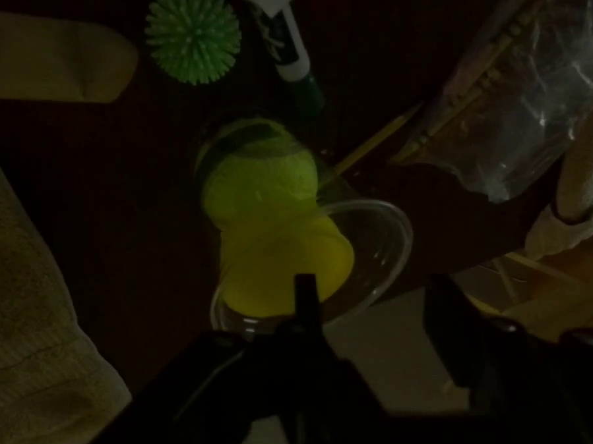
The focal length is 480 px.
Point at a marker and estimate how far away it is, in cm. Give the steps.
Pixel: (288, 49)
Opposite edges: (271, 61), (306, 49)
Size in the image = sqrt((306 - 271)**2 + (61 - 49)**2) = 37 px
Physical size ~ 1.7 cm
Depth = focal length * physical size / size in the image = 480 * 1.7 / 37 = 22.1 cm
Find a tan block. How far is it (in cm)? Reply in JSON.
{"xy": [23, 56], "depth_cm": 18.1}
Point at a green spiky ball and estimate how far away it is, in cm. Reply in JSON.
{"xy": [193, 41], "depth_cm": 19.6}
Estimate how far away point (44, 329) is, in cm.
30.8
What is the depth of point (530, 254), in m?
0.548
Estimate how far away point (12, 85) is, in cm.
18.3
